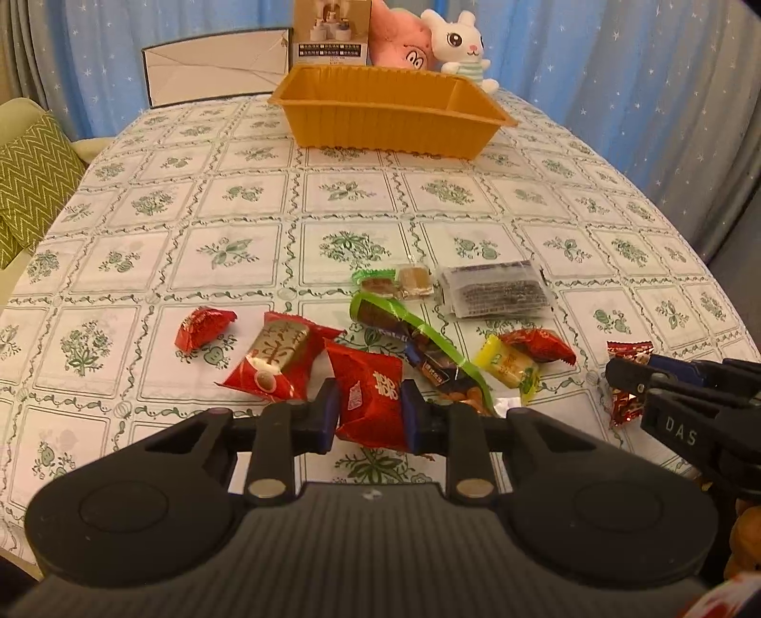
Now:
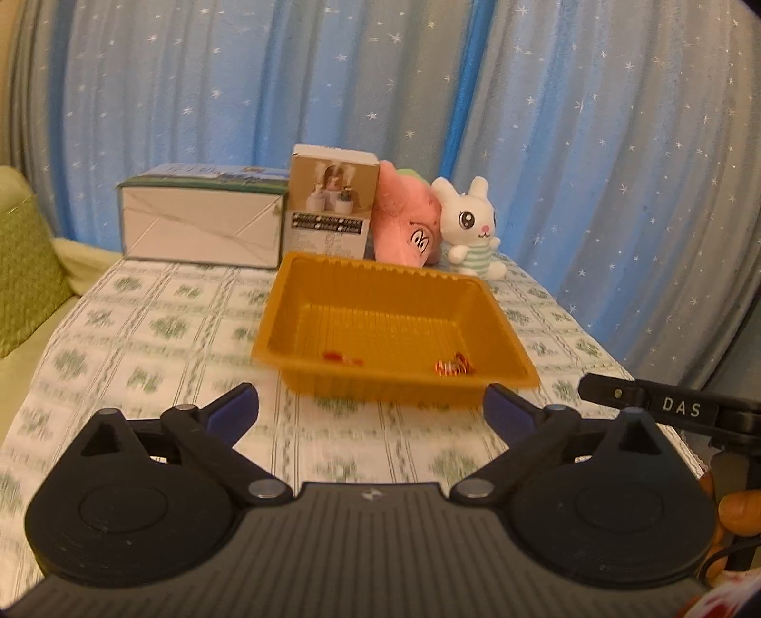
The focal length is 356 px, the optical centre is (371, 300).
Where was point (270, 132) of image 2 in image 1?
[272, 2]
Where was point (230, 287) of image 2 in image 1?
[248, 104]
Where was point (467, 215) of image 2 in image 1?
[455, 36]
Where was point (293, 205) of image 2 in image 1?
[298, 38]
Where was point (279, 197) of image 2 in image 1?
[286, 31]
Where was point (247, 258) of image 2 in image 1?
[261, 85]
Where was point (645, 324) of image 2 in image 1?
[653, 174]
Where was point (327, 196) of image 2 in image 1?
[327, 28]
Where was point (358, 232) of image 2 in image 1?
[358, 54]
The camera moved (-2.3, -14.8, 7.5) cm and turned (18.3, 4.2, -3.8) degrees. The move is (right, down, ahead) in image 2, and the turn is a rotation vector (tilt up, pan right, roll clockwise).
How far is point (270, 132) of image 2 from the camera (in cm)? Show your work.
Match in image 1: (272, 2)
Lens distortion: too large to triangulate
Depth ≈ 80.1 cm
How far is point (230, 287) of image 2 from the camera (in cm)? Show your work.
Match in image 1: (248, 104)
Lens distortion: too large to triangulate
Depth ≈ 48.4 cm
